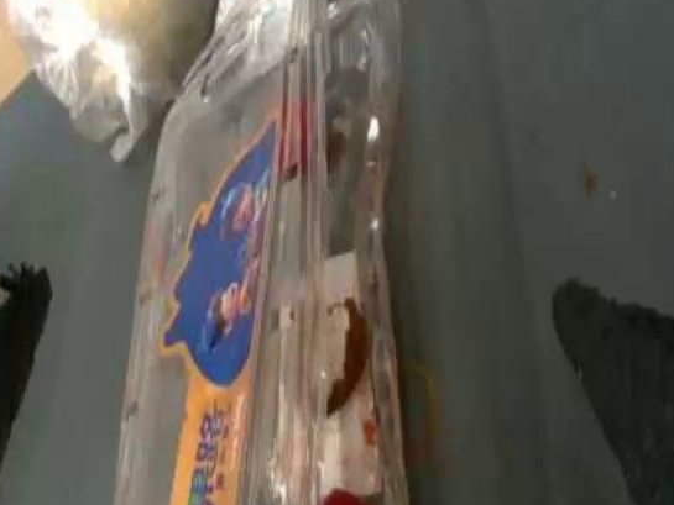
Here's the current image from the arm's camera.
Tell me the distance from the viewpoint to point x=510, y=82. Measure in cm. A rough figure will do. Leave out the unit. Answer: 21
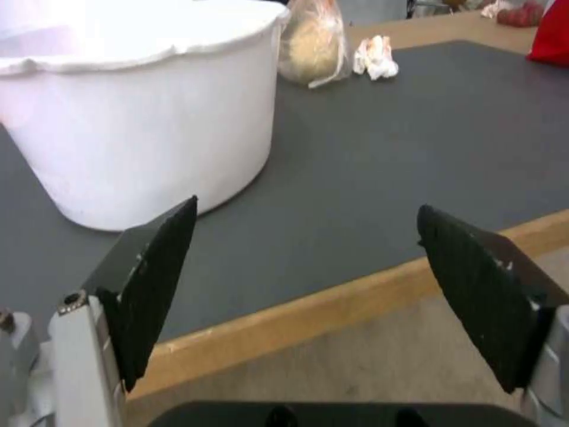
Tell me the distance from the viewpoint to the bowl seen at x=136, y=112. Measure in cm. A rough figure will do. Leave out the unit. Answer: 15
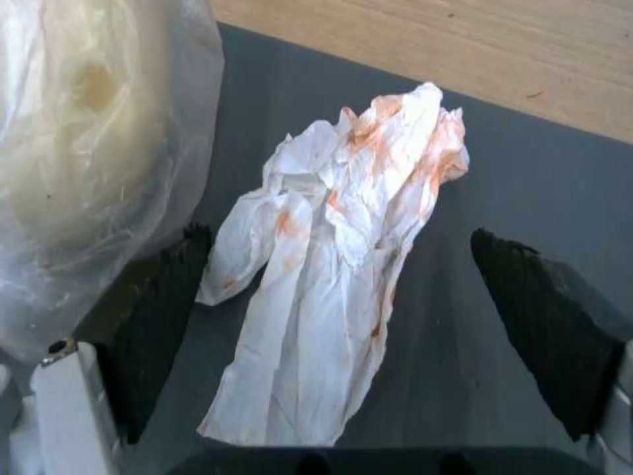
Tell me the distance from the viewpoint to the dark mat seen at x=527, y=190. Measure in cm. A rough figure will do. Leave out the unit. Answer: 16
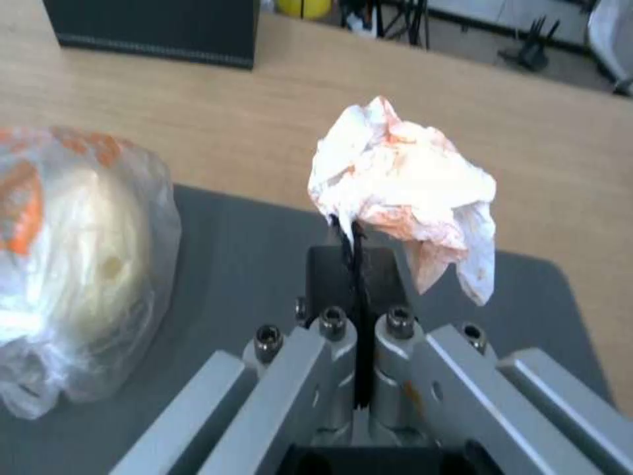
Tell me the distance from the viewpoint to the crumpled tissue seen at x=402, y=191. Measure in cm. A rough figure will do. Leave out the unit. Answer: 12
